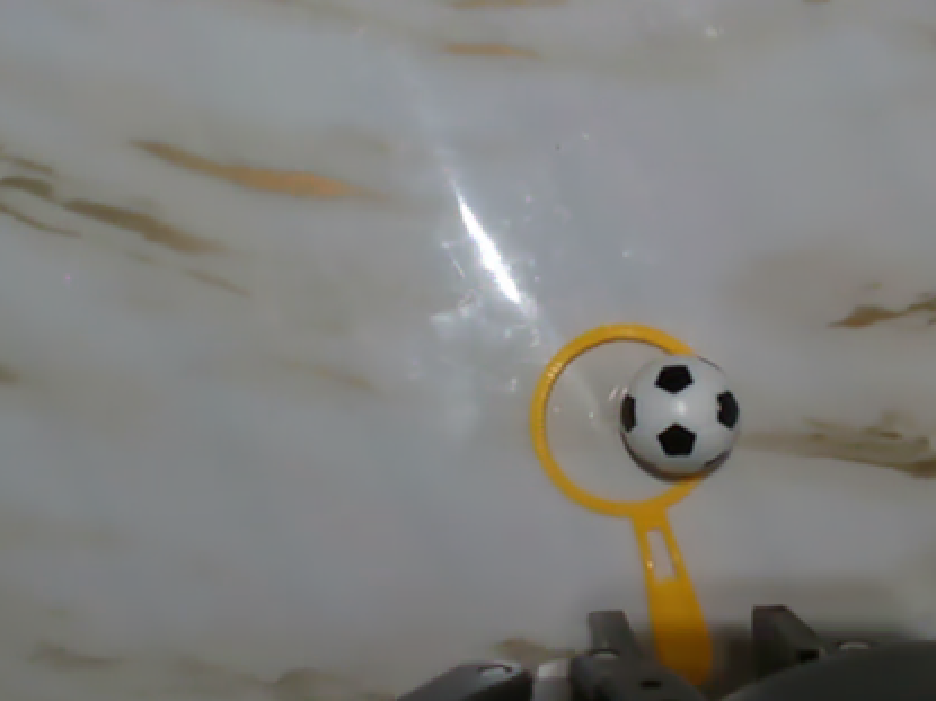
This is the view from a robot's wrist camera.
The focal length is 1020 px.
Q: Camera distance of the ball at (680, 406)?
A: 288 millimeters
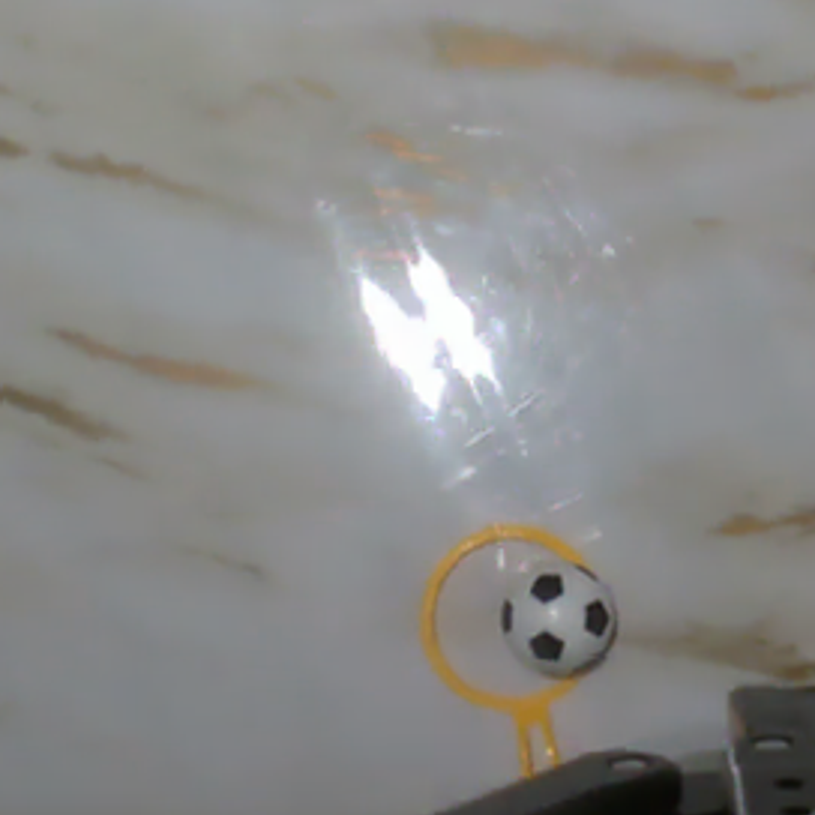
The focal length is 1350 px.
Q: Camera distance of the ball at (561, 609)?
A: 412 millimeters
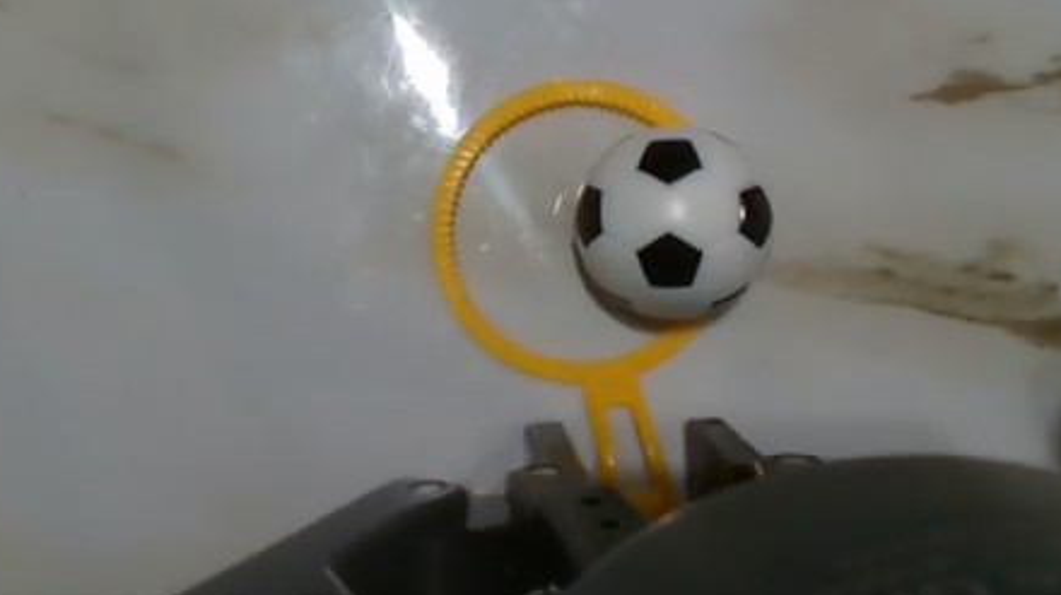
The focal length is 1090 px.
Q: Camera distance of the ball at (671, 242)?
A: 185 millimeters
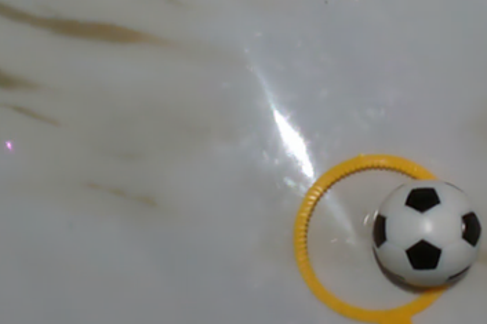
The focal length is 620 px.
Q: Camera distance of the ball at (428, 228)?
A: 192 millimeters
